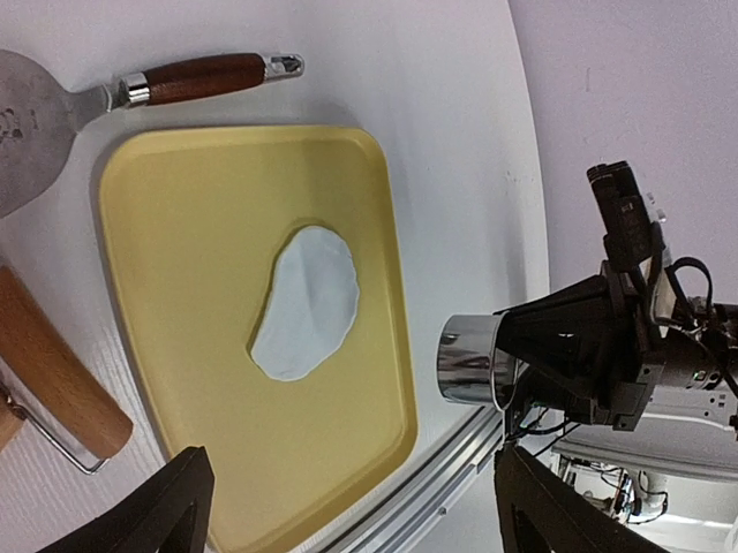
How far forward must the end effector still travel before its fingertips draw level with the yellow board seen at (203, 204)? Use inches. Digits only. 6
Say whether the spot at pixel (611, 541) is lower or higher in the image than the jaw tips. lower
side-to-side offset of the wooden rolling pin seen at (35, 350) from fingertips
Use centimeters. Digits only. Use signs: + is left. +15
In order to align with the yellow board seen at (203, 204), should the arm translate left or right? left
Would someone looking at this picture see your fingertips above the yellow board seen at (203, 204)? no
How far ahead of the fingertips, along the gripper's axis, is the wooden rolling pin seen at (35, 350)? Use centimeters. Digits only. 4
